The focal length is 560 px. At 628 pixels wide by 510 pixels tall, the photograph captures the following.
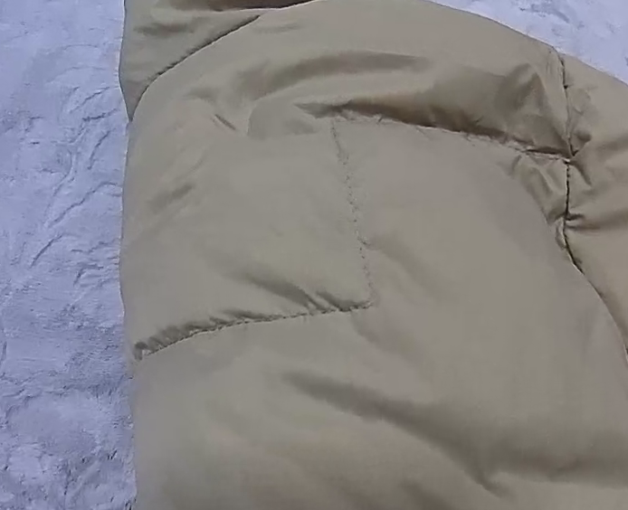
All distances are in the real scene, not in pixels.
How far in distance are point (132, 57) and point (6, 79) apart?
0.11 m

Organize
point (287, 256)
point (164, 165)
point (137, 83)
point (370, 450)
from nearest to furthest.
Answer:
point (370, 450), point (287, 256), point (164, 165), point (137, 83)

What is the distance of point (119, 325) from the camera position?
224 millimetres

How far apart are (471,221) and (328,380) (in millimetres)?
58

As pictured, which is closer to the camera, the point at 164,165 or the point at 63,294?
the point at 164,165

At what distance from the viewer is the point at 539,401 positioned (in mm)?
122

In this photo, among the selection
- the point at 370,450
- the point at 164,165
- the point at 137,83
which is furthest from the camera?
the point at 137,83

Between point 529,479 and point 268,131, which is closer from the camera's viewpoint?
point 529,479

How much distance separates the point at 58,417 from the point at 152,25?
0.525ft

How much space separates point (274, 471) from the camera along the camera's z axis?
0.366 feet

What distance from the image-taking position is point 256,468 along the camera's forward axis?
112mm

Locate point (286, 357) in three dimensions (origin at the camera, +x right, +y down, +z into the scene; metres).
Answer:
(-0.006, 0.023, 0.125)

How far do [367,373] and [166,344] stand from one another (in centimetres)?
5.2

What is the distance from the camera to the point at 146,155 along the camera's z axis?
17.0cm

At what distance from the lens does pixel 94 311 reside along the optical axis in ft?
0.73

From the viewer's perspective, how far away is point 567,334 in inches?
5.27

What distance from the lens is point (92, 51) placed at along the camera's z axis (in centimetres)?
27.6

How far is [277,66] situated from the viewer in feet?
0.54

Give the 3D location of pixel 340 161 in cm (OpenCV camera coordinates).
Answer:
(0.7, -2.5, 14.9)

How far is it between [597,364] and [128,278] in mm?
133

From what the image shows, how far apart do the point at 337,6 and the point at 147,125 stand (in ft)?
0.24

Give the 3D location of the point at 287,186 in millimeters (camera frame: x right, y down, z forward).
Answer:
(-7, -18, 146)

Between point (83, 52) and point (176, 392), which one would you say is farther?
point (83, 52)
